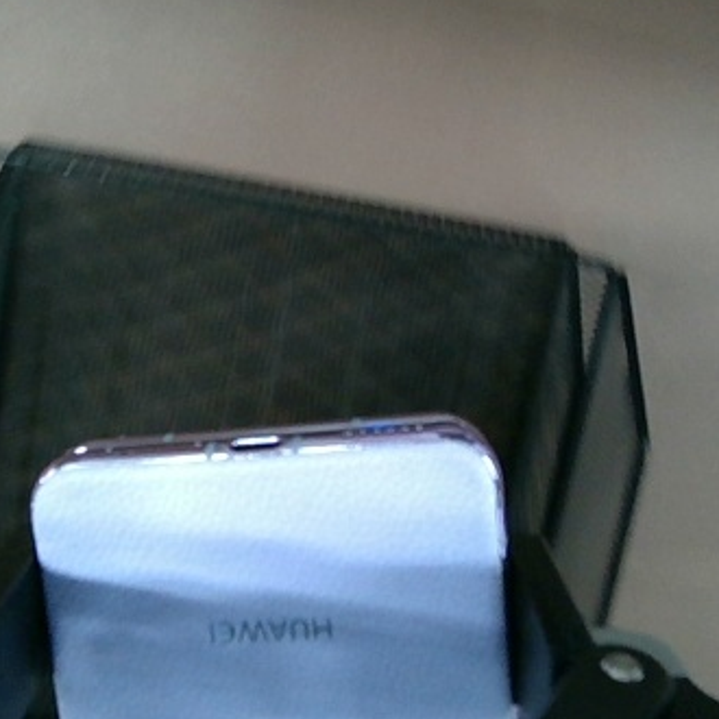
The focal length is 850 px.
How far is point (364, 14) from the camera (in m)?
0.356
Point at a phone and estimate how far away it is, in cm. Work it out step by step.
Pixel: (275, 600)
Opposite edges: (51, 621), (501, 589)
Size in pixels = sqrt((501 - 51)^2 + (621 - 589)^2) = 451 px
Real size ≈ 7.3 cm
Depth = focal length * real size / size in pixels = 850 * 7.3 / 451 = 13.8 cm
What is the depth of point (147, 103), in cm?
35.7
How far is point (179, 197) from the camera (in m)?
0.358
